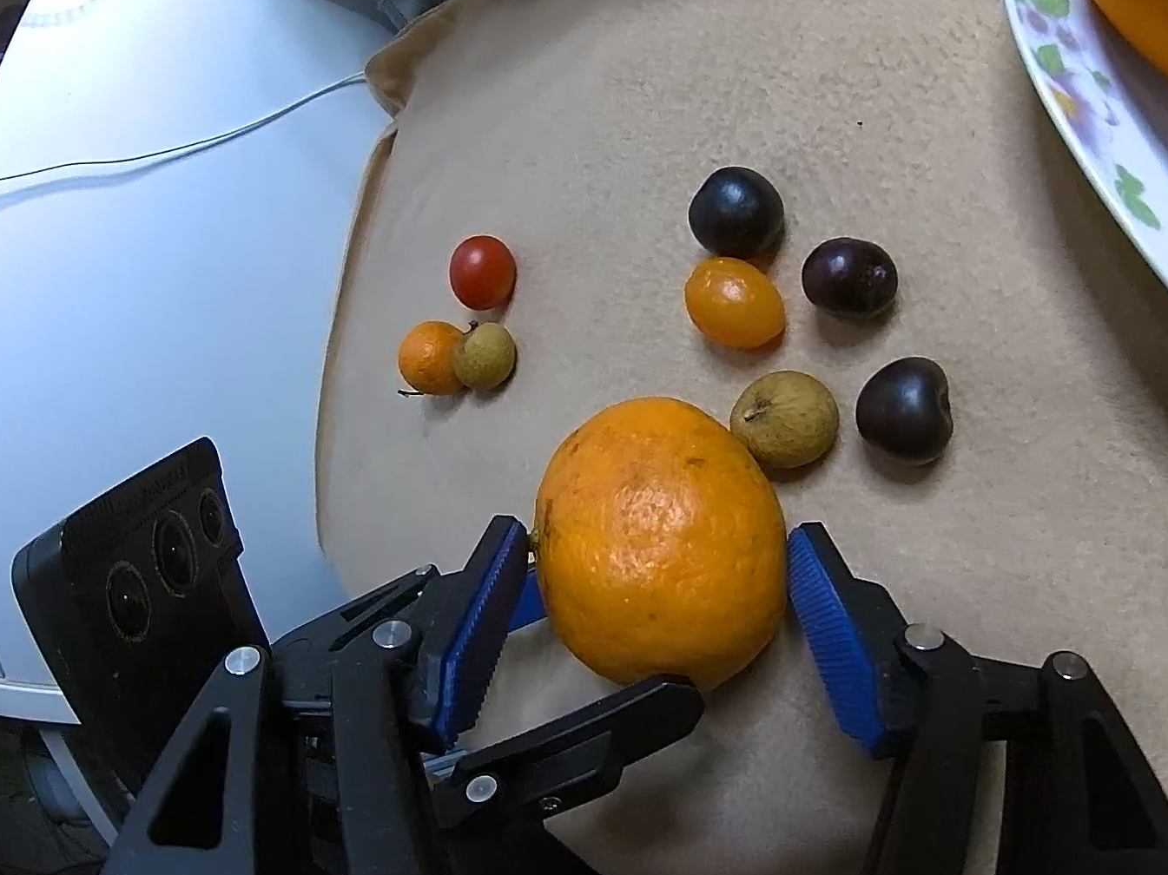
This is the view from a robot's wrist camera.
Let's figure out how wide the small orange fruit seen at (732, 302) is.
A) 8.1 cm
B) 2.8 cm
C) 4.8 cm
B
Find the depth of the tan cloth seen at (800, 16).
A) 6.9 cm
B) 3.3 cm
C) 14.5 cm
C
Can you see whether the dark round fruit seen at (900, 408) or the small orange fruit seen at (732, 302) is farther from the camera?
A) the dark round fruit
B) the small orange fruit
B
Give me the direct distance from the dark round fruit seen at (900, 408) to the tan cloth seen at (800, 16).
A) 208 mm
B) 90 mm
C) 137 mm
C
